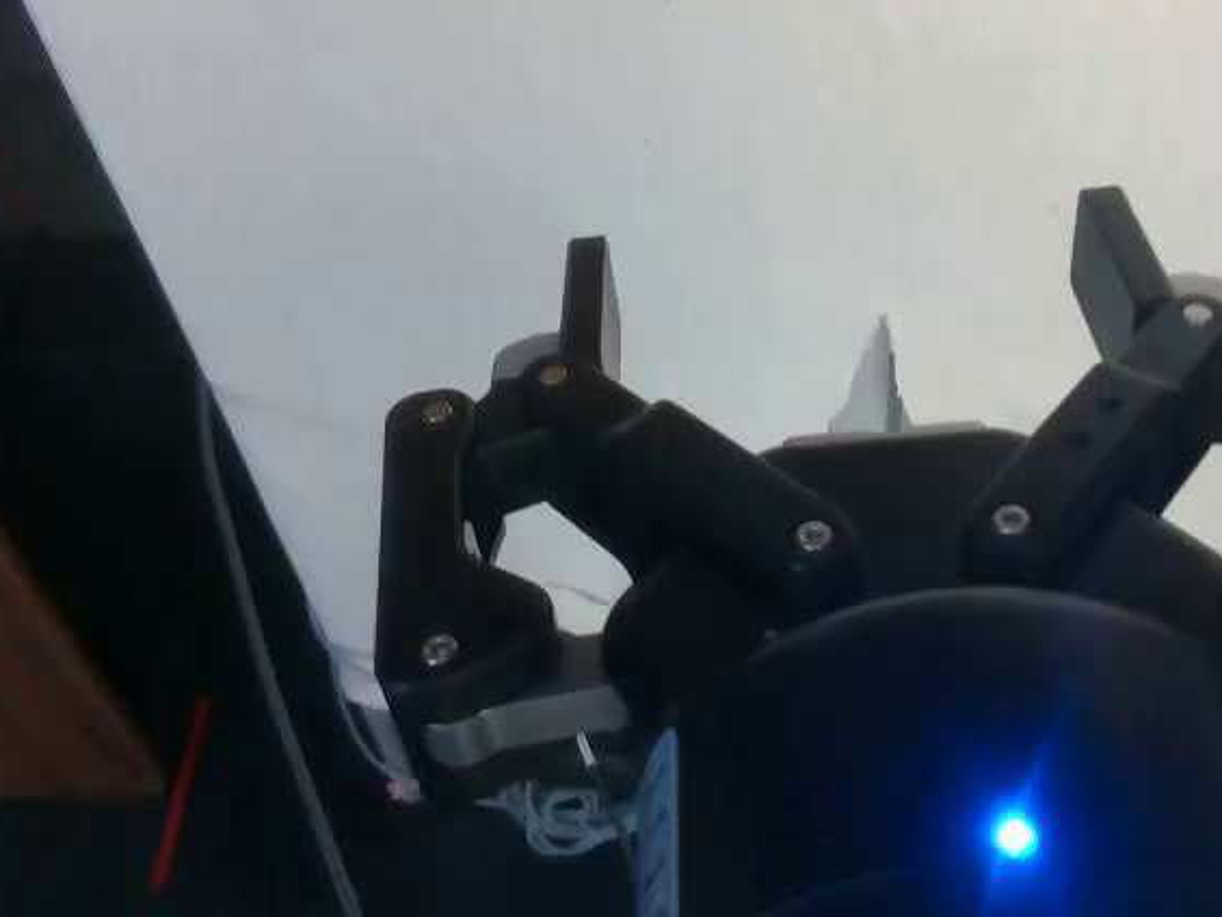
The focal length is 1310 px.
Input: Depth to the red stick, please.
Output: 1766 mm
